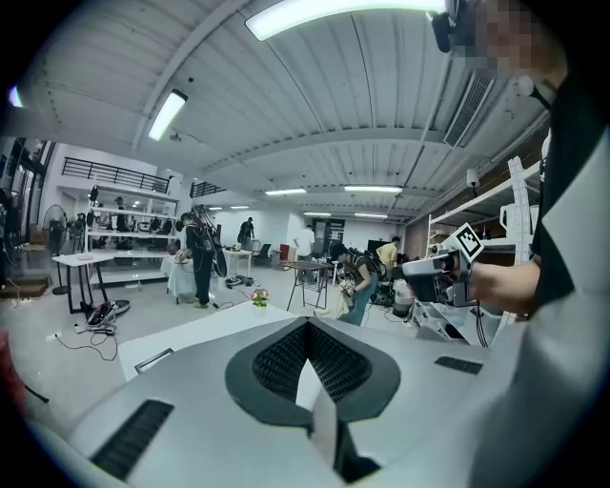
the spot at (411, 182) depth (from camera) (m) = 2.84
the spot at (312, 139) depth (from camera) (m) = 1.95
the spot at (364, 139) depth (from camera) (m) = 1.63
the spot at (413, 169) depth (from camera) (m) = 2.30
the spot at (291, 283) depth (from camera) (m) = 3.94
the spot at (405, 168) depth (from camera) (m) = 2.35
